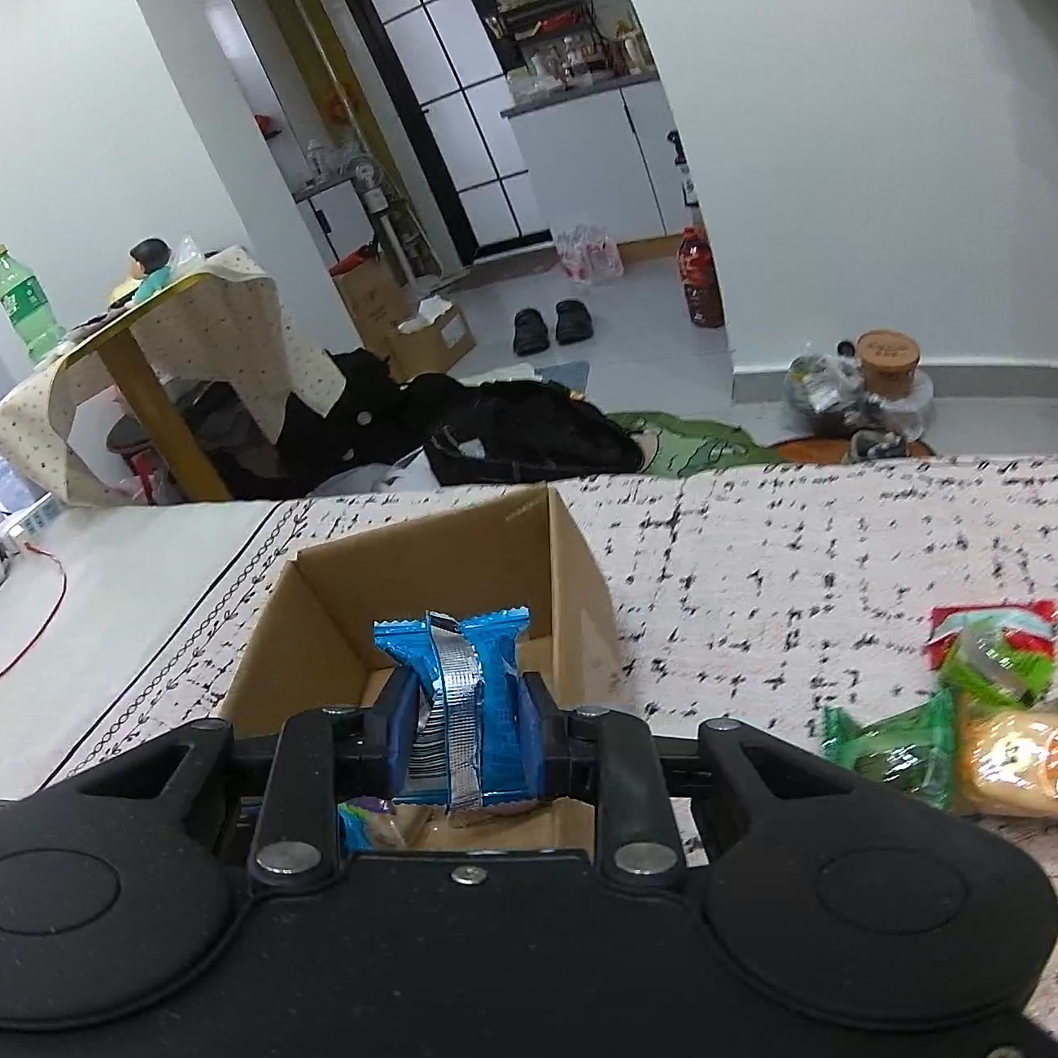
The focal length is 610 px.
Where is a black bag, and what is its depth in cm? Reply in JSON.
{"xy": [531, 431], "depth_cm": 110.8}
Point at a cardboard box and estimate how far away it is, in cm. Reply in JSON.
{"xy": [517, 548], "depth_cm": 30.5}
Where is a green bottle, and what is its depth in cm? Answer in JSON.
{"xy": [19, 291], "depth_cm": 75.5}
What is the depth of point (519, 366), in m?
1.775
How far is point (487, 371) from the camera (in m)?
1.874
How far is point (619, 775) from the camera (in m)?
0.075
